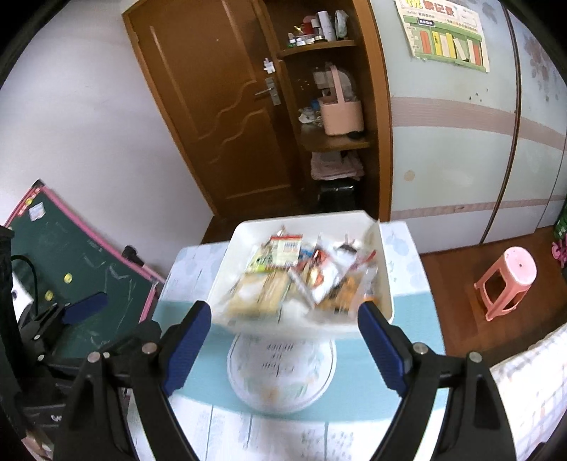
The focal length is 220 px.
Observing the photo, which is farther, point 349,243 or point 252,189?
point 252,189

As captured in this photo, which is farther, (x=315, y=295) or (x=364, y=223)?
(x=364, y=223)

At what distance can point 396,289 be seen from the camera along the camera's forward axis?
0.378 meters

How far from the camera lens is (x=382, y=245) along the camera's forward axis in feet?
1.153

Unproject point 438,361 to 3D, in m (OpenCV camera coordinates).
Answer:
(0.061, 0.047, 0.060)

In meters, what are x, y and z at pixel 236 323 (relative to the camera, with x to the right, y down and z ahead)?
(-0.077, 0.127, 0.324)

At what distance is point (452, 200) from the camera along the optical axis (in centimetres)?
81.9

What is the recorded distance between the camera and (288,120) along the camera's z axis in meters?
1.226

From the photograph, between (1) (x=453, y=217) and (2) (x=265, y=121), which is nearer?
(1) (x=453, y=217)

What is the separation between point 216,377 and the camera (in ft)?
1.139

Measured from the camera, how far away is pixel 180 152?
1.401 metres

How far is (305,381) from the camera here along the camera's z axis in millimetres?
310

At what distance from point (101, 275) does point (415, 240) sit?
1.469 m

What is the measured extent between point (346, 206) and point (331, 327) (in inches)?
39.51

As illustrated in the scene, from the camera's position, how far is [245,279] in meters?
0.407

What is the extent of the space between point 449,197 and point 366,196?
45.4cm

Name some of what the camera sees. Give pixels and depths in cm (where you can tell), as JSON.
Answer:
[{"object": "pink stool", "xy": [510, 280]}, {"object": "small table", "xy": [404, 270], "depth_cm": 40.0}, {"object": "green chalkboard", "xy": [81, 262]}, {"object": "round white plate", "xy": [280, 376], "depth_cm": 32.7}, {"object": "white bin", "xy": [305, 217], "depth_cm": 45.5}]

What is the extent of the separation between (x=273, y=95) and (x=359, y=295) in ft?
4.160
